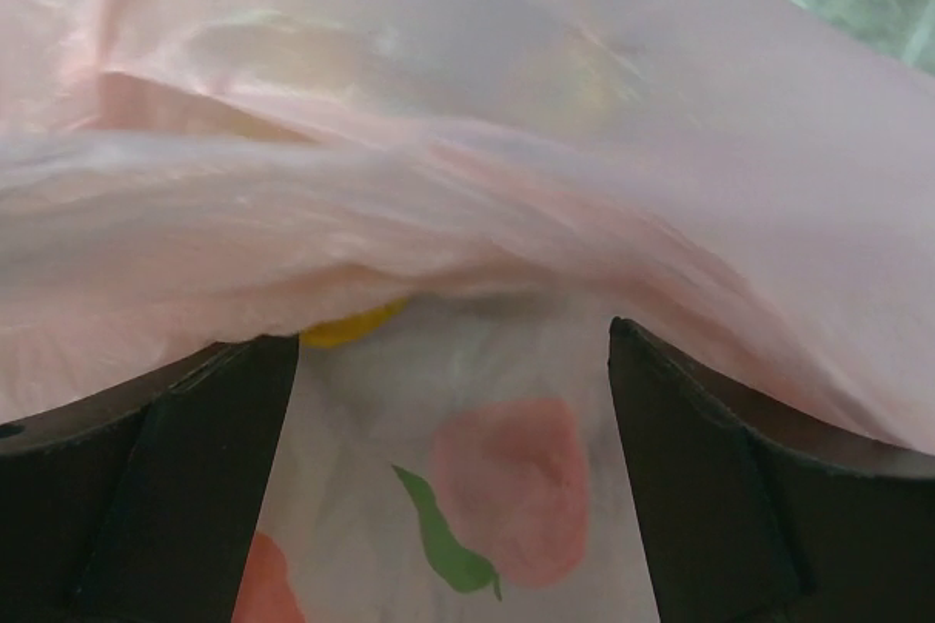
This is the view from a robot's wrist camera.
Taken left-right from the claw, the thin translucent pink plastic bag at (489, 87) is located 0.01 meters to the right.
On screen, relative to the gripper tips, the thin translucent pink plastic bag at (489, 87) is higher.
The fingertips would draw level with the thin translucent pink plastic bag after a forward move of 0.09 meters.
